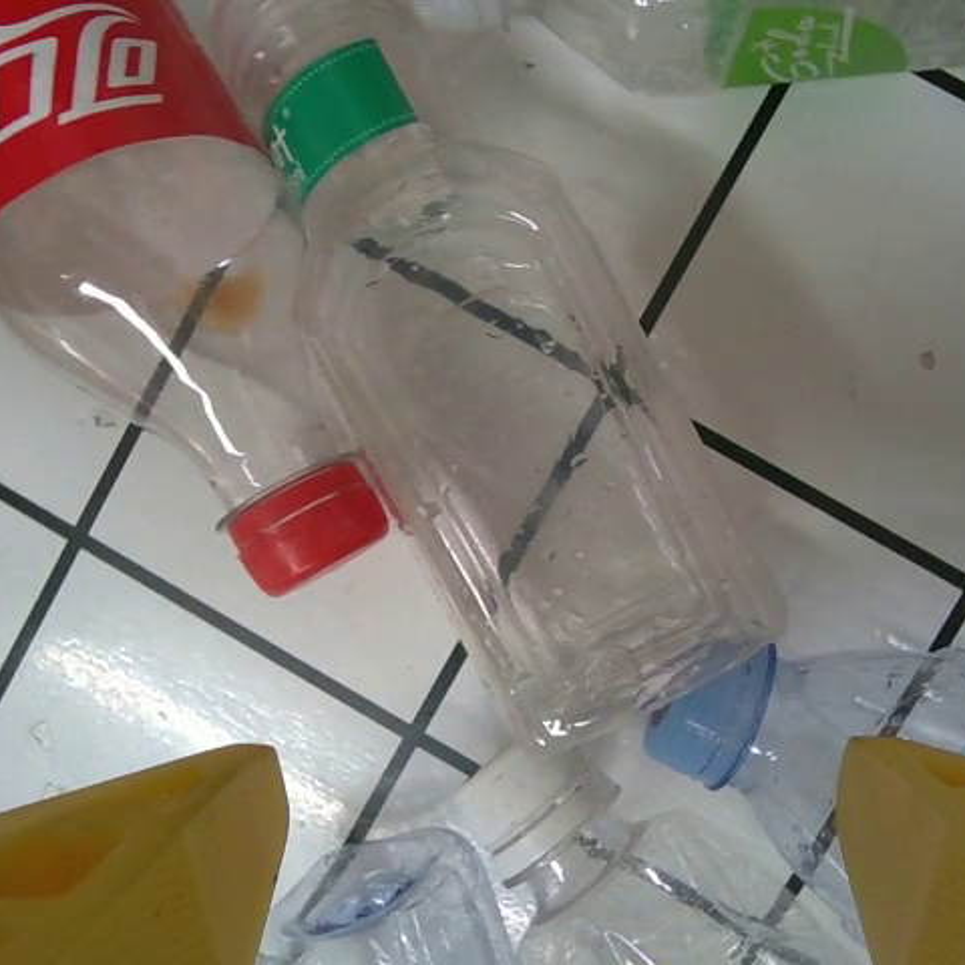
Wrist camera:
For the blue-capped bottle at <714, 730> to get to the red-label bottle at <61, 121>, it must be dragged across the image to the left.
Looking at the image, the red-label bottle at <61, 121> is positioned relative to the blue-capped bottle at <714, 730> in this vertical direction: up.
